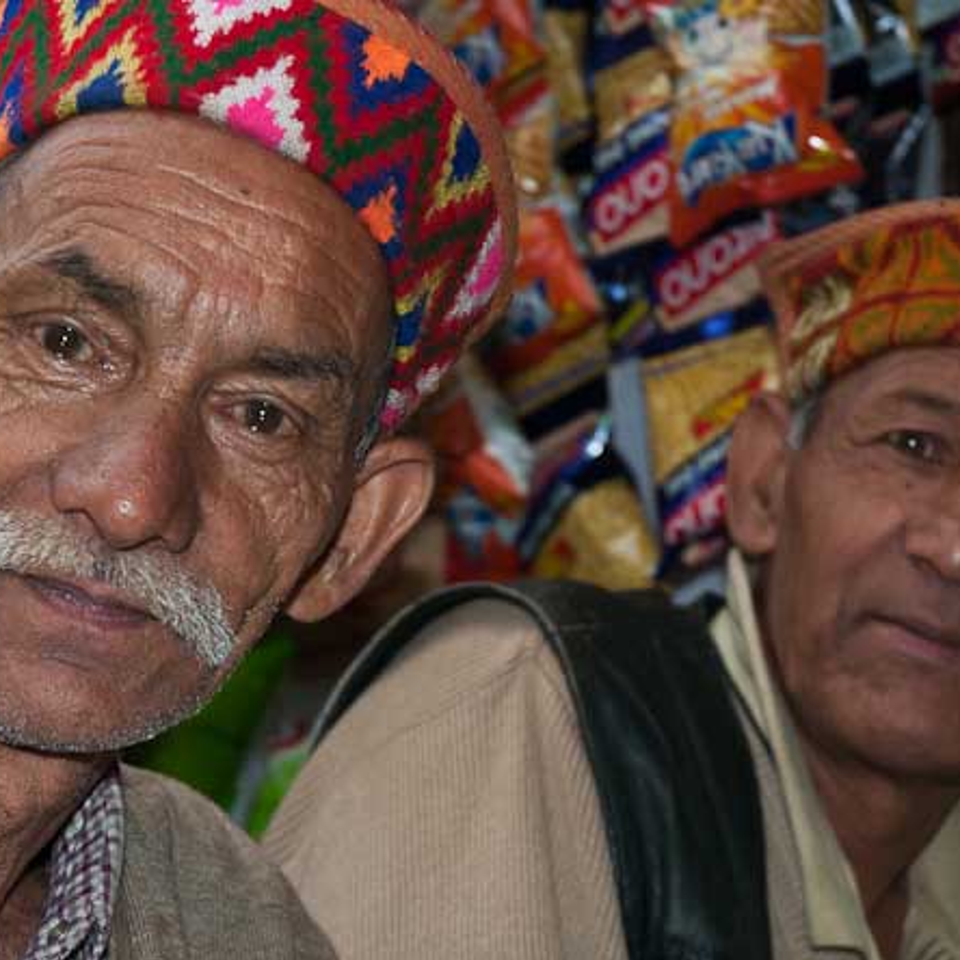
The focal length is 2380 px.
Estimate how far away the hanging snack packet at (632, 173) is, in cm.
326.0
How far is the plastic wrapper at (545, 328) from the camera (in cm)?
319.1
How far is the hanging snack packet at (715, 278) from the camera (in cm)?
327.7
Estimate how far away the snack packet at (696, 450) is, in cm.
325.4
